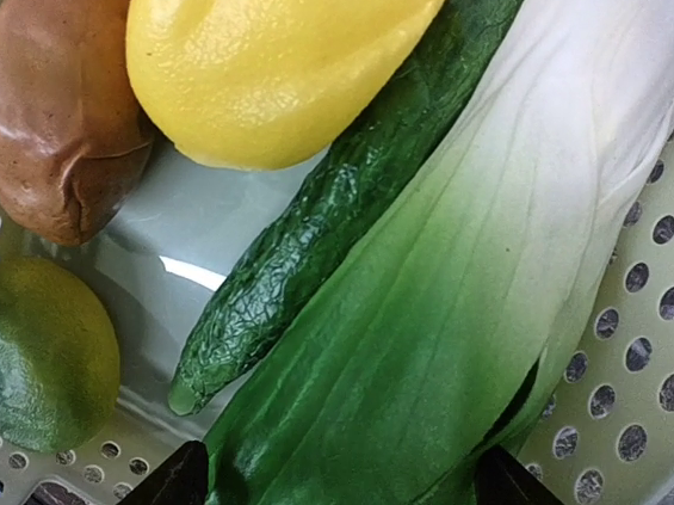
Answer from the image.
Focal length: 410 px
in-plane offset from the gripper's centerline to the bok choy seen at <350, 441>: Right by 0.1 cm; up by 2.4 cm
